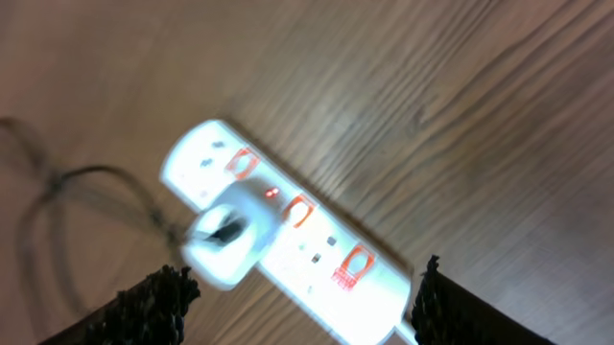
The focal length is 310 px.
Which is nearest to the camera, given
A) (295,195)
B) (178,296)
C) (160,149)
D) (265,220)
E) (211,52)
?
(178,296)

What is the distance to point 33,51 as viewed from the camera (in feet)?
1.01

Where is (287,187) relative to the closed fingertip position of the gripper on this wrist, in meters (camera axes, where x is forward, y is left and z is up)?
(0.132, 0.012, 0.023)

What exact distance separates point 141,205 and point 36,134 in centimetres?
14.6

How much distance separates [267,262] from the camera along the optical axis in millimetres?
234

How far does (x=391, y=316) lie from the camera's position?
0.699ft

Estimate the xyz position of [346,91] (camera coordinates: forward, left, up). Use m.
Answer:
(0.228, -0.031, 0.058)

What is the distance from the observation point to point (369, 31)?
218mm

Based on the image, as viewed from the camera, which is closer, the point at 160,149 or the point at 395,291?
the point at 395,291

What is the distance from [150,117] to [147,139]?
2.1 centimetres

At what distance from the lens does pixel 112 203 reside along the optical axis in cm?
30.6

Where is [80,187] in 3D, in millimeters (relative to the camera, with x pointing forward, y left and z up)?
(316, 229, -17)

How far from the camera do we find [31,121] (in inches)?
12.71

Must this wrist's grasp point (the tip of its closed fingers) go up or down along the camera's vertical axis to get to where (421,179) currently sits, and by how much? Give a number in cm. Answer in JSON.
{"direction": "up", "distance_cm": 2.9}

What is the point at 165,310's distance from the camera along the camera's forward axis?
0.08m

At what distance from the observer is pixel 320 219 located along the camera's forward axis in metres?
0.22

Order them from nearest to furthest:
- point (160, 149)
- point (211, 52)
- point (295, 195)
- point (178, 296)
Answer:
point (178, 296) → point (295, 195) → point (211, 52) → point (160, 149)

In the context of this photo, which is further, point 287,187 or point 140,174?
point 140,174

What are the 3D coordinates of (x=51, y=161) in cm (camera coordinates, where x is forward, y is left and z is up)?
(32.2, 26.5, 1.0)

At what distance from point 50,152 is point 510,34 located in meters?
0.42

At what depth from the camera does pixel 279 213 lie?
0.23 m

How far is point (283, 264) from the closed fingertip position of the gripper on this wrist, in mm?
142

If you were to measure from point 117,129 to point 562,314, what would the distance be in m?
0.39

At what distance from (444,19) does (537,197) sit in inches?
5.21

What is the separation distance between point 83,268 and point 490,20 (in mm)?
429

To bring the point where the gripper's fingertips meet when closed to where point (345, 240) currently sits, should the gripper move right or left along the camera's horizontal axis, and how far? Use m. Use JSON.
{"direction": "right", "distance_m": 0.029}

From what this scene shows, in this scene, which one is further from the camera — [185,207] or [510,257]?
[185,207]
